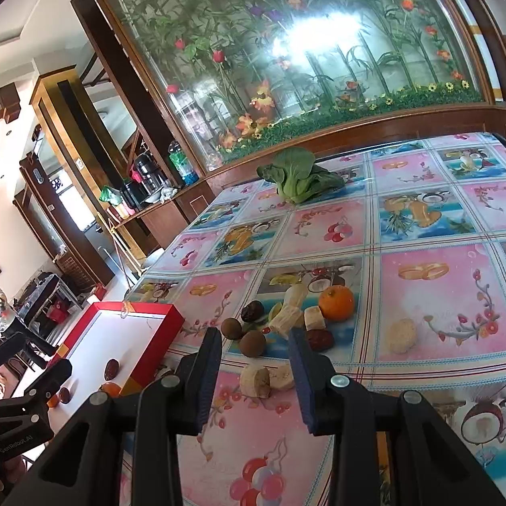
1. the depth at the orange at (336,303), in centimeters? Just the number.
19.3
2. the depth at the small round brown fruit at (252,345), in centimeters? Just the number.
20.9
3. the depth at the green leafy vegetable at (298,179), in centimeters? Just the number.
40.8
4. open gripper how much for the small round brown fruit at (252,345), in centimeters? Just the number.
2.5
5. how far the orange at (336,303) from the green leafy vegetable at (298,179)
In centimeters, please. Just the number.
28.5
